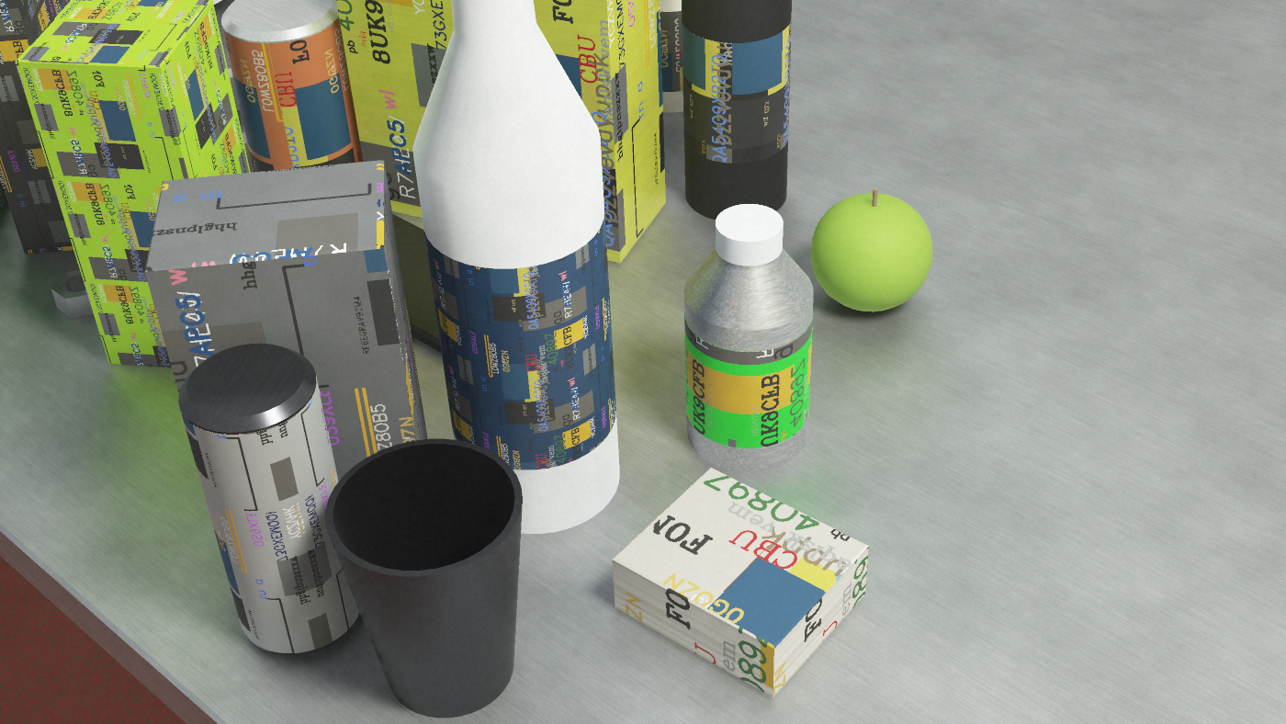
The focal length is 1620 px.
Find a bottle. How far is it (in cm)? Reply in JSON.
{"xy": [748, 345], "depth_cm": 72.4}
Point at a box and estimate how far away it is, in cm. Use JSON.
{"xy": [740, 579], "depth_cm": 67.5}
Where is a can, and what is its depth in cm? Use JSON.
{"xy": [269, 493], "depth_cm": 63.0}
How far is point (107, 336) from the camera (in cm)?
84.1
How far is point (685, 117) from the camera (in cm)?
91.8
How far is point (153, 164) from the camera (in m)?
0.766
